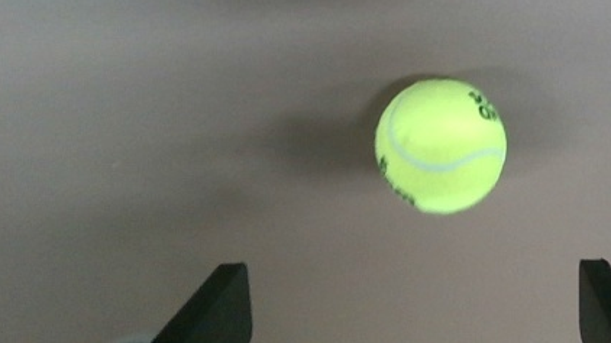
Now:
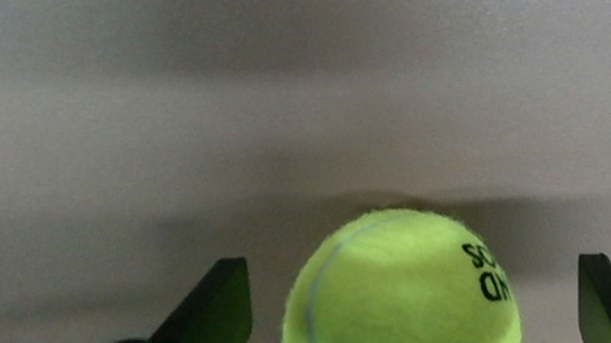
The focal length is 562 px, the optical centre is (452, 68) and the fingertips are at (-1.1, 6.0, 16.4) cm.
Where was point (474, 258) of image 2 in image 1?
[475, 98]
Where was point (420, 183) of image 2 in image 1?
[441, 65]
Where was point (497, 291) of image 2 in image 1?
[488, 114]
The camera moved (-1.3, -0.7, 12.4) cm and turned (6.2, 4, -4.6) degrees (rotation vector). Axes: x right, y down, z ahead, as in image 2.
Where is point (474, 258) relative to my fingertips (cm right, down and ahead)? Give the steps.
Same point in image 1: (475, 98)
Lens distortion: small
Without the rotation = (475, 98) rotated by (-6.2, -4, 4.6) degrees = (431, 160)
Disparity in y = 160 - 258 = -98 px
Pixels from centre = 160 - 68 = 92 px
Depth = (focal length * move down - pixels from centre * move ahead) / disparity = (562 * (-0.7) - 92 * 12.4) / (-98) = (-393.4 - 1140.8) / (-98) = -1534.2 / (-98) = 15.7 cm
Right of the camera = (x - centre x) * depth / focal length = (474 - 452) * 15.7 / 562 = 0.6 cm
Down from the camera = (y - centre y) * depth / focal length = (258 - 68) * 15.7 / 562 = 5.3 cm
From the fingertips = (right, down, depth) - fingertips = (0.6, 5.3, 15.7) - (-1.1, 6.0, 16.4) = (1.7, -0.7, -0.7) cm
Between the fingers? yes
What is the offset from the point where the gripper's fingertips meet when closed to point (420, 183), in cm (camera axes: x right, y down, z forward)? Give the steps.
Same point in image 1: (441, 65)
Lens distortion: small
Without the rotation = (441, 65) rotated by (-6.2, -4, 4.6) degrees = (399, 124)
Disparity in y = 124 - 183 = -59 px
Pixels from centre = 124 - 68 = 56 px
Depth = (focal length * move down - pixels from centre * move ahead) / disparity = (562 * (-0.7) - 56 * 12.4) / (-59) = (-393.4 - 694.4) / (-59) = -1087.8 / (-59) = 18.4 cm
Right of the camera = (x - centre x) * depth / focal length = (420 - 452) * 18.4 / 562 = -1.0 cm
Down from the camera = (y - centre y) * depth / focal length = (183 - 68) * 18.4 / 562 = 3.8 cm
From the fingertips = (right, down, depth) - fingertips = (-1.0, 3.8, 18.4) - (-1.1, 6.0, 16.4) = (0.1, -2.2, 2.0) cm
Between the fingers? no
